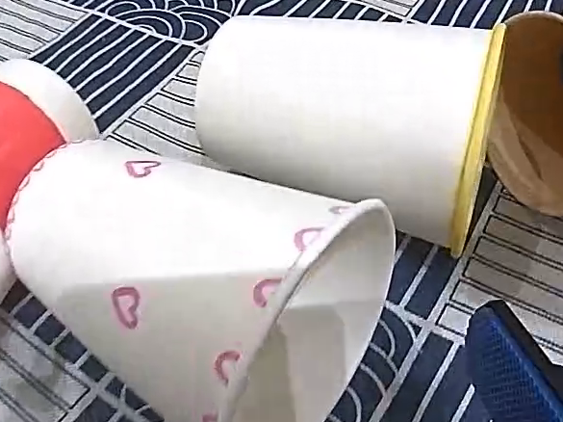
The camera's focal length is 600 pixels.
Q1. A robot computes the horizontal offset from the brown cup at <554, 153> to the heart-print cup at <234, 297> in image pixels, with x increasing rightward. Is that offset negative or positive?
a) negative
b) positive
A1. a)

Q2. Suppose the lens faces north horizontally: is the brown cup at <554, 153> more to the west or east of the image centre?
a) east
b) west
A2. a)

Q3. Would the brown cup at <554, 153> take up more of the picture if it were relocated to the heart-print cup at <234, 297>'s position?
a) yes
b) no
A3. a)

